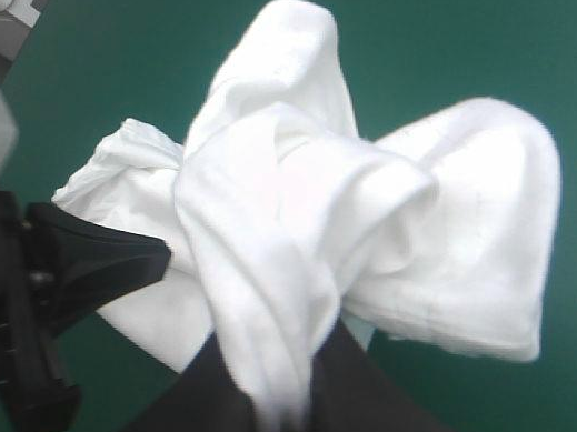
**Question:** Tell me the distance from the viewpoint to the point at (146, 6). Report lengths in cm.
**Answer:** 59.7

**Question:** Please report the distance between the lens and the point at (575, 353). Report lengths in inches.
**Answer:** 11.3

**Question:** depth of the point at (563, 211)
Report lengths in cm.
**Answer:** 31.3

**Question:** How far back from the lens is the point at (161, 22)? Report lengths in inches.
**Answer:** 22.4

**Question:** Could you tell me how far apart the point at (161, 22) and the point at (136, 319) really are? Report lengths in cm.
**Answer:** 35.8

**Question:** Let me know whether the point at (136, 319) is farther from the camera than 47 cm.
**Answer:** no

